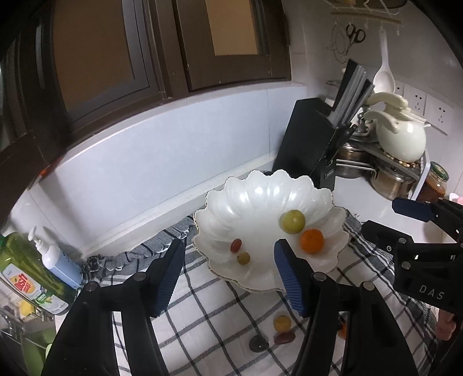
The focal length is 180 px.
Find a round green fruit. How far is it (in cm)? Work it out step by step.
Pixel: (292, 221)
Edges: (292, 209), (292, 234)
Apparent size = 234 − 209 = 25 px
Real size ≈ 4.8 cm
Distance from the camera = focal length × real size / apparent size = 180 × 4.8 / 25 = 34.6 cm
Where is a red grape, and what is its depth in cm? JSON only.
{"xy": [236, 245], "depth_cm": 32.4}
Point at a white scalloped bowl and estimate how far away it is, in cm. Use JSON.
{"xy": [260, 197], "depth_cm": 40.6}
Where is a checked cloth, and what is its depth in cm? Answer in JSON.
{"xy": [202, 318], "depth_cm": 24.1}
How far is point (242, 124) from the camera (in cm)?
40.0
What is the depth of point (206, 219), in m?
0.344
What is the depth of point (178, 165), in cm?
36.5
